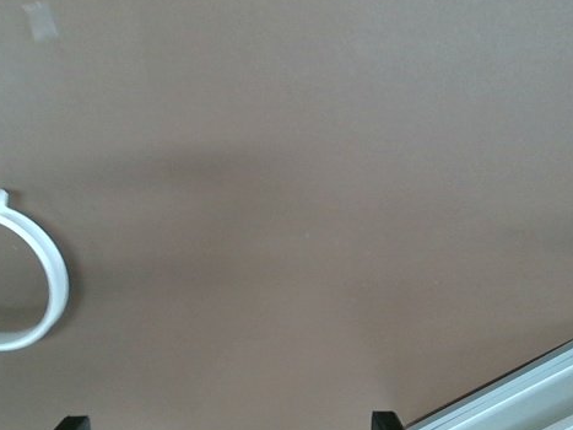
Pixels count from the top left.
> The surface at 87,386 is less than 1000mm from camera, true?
Yes
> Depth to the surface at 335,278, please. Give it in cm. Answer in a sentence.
The surface at 335,278 sits 49.1cm from the camera.
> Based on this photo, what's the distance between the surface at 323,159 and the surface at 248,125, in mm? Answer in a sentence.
As the crow flies, the surface at 323,159 to the surface at 248,125 is 77mm.
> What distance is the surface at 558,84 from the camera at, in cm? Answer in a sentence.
Seen from the camera, the surface at 558,84 lies at a depth of 44.0cm.
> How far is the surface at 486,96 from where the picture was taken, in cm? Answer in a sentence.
The z-distance from the camera to the surface at 486,96 is 44.3cm.
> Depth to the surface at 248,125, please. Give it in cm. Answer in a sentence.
The camera sees the surface at 248,125 at a depth of 45.1cm.
